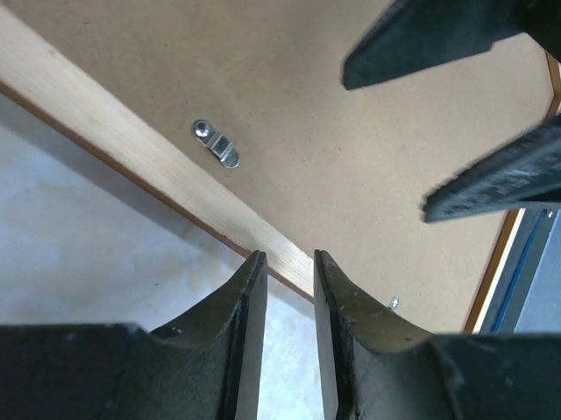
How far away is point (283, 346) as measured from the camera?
0.650ft

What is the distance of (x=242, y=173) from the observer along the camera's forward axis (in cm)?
15.4

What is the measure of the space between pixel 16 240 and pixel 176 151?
0.180 feet

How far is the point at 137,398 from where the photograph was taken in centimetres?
3.7

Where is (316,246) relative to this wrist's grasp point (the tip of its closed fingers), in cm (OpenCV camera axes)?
(1.4, -0.1, 3.9)

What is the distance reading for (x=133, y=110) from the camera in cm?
12.3

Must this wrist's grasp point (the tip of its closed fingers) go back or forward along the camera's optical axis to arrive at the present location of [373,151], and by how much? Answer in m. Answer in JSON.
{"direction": "forward", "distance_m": 0.057}

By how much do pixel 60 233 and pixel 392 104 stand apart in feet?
0.57

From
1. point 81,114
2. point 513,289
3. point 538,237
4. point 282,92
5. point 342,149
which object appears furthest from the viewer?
point 538,237

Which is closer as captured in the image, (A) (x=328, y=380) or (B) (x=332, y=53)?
(A) (x=328, y=380)

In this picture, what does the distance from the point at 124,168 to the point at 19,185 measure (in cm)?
3.0

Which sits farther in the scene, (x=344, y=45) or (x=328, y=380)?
(x=344, y=45)

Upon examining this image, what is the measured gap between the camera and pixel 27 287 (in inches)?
4.70

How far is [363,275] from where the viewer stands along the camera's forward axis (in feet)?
0.72

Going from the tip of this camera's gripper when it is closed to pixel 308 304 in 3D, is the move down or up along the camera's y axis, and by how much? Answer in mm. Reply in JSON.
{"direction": "down", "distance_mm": 33}

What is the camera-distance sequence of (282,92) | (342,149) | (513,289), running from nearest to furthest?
(282,92), (342,149), (513,289)

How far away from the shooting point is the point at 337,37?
0.18 meters

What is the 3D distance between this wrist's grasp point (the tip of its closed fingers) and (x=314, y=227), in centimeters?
4.0

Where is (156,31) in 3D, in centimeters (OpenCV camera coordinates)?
(-4.1, -5.8, 12.4)

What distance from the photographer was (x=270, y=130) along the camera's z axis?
0.16 meters

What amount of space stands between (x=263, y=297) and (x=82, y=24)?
104 millimetres

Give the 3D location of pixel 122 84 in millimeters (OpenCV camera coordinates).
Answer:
(-50, -40, 120)

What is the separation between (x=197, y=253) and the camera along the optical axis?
15.6cm

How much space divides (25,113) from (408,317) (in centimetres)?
24.3

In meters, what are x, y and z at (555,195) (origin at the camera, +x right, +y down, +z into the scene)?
(0.079, -0.004, 0.106)

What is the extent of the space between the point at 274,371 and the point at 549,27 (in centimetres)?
19.2

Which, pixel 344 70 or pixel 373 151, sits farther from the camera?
pixel 373 151
